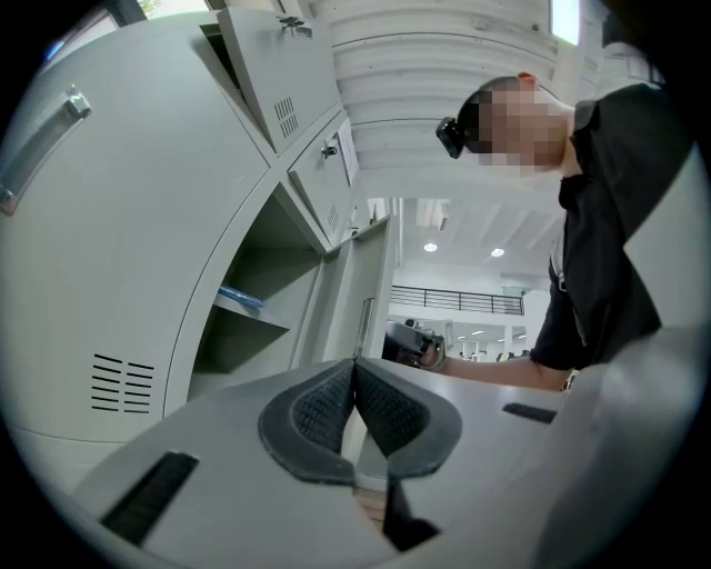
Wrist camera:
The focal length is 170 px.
**Is the point at <411, 315> nearer to the point the photo was taken from than the point at <408, 352>? Answer yes or no.**
No.

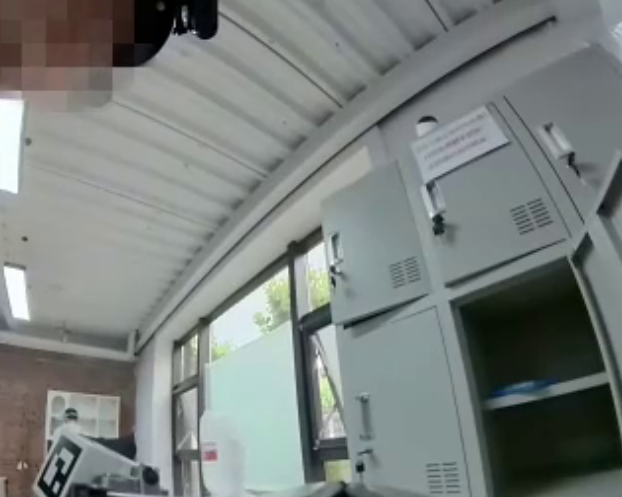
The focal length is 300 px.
**Is the point at <532, 320> nearer to the point the photo was taken from than the point at <283, 338>? Answer yes or no.**
Yes.

